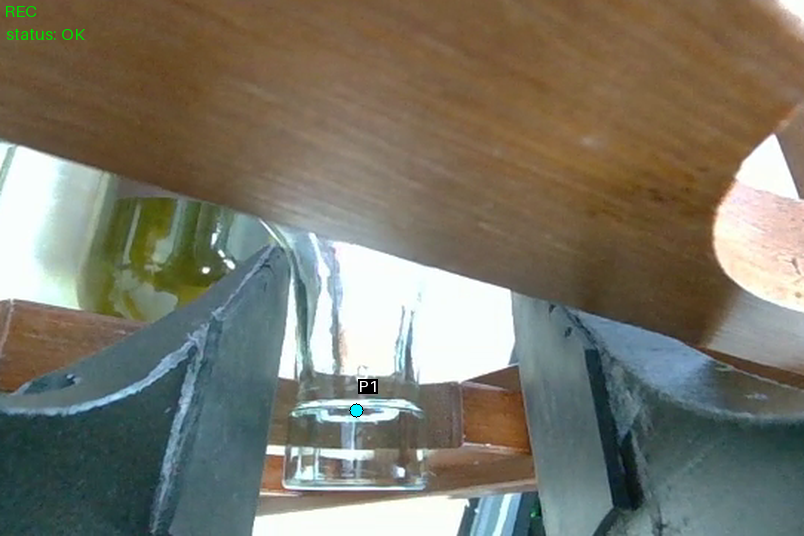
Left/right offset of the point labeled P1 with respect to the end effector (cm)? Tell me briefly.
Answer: Laterally, the point labeled P1 lies away from the gripper tips by 0.8 cm left.
